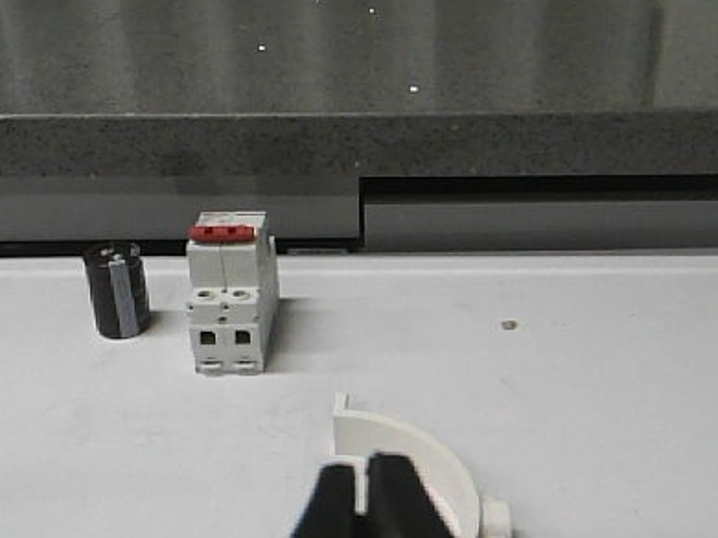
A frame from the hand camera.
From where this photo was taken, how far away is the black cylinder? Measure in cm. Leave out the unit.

47.7

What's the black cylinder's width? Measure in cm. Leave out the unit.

2.8

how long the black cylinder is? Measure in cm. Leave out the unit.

5.2

